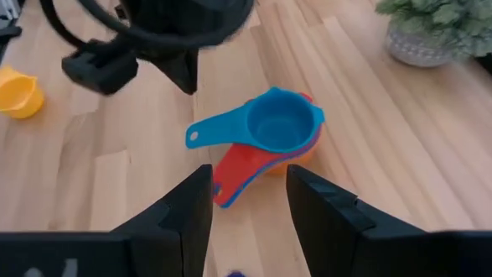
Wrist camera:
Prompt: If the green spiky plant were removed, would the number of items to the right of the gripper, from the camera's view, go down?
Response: yes

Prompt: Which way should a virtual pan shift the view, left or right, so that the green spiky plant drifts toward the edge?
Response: left

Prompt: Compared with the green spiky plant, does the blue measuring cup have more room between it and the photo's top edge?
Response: yes

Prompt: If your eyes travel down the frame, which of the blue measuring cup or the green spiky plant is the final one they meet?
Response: the blue measuring cup

